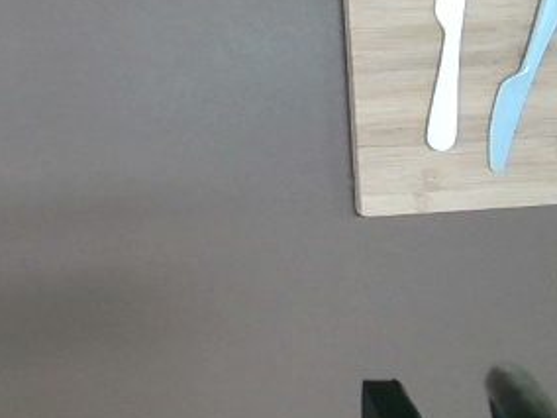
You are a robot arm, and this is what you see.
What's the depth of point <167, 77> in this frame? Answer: Roughly 58.8 centimeters.
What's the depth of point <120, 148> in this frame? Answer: Roughly 59.0 centimeters.
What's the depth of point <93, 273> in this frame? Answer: Roughly 60.0 centimeters.
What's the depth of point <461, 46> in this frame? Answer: Roughly 60.4 centimeters.
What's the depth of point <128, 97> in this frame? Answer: Roughly 58.6 centimeters.
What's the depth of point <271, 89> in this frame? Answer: Roughly 60.1 centimeters.
